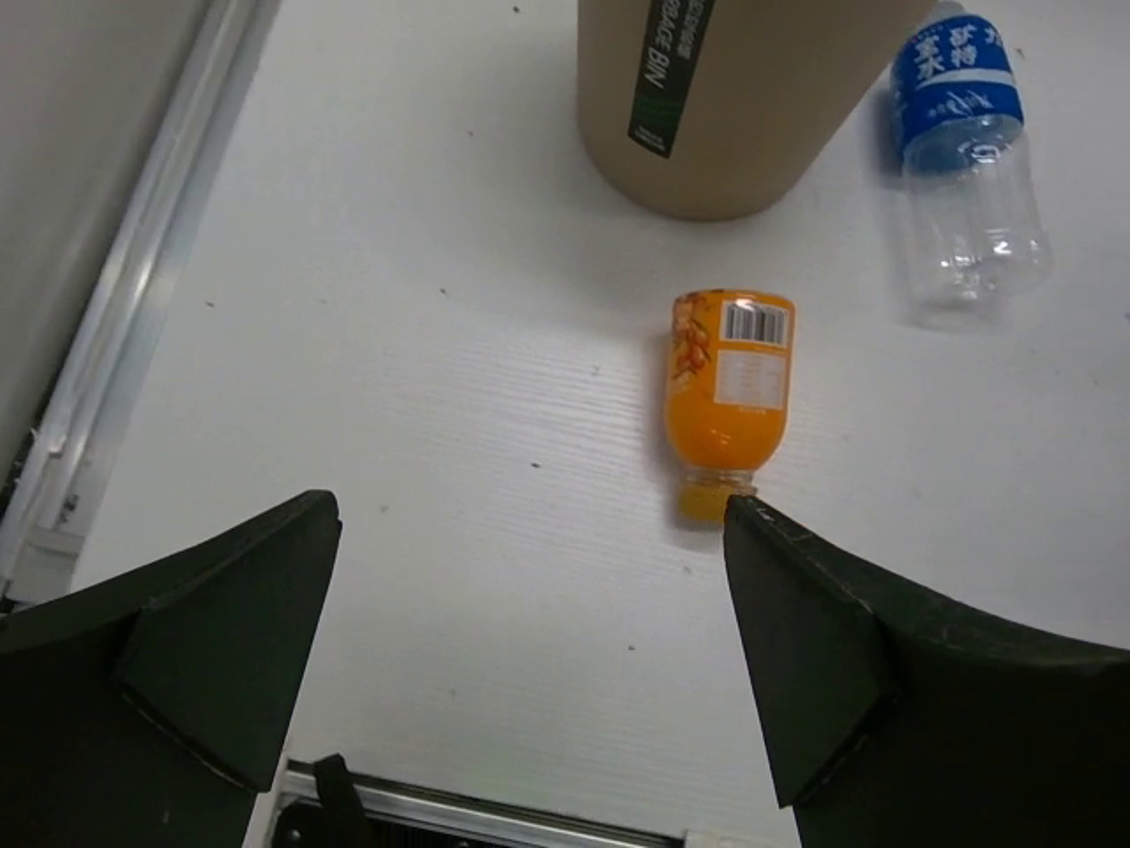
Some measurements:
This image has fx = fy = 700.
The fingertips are 0.232 metres off the table.
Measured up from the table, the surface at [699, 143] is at 0.082 metres.
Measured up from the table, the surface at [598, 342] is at 0.000 metres.
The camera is 0.381 metres above the table.
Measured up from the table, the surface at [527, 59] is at 0.000 metres.
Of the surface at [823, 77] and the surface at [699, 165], the surface at [823, 77] is higher.
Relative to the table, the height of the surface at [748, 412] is 0.061 metres.
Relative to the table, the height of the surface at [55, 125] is 0.021 metres.
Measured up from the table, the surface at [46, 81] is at 0.038 metres.
